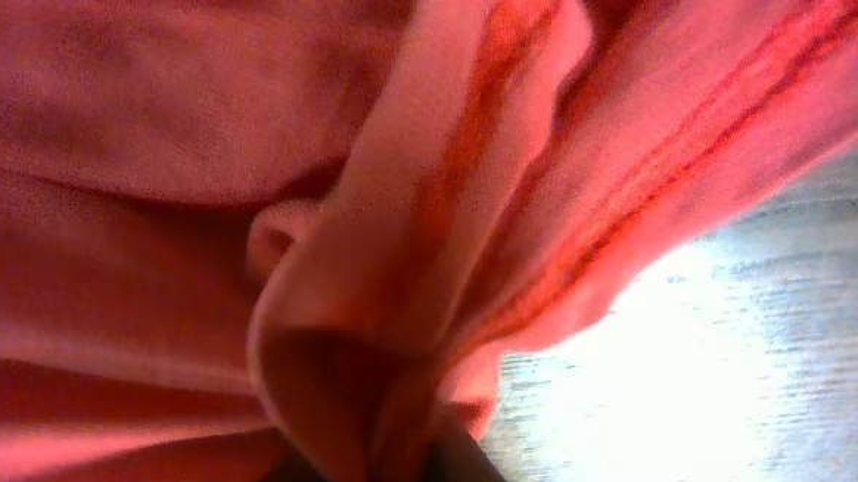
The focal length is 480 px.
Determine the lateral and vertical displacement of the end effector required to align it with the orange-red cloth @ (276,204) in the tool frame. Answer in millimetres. 19 mm to the left / 44 mm up
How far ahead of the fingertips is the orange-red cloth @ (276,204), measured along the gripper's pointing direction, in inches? 0.5 in
